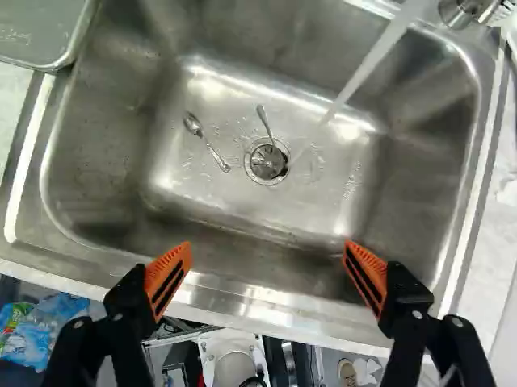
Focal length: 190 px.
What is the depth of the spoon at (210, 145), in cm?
39.9
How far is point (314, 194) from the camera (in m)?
0.444
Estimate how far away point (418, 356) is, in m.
0.082
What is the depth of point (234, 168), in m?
0.431
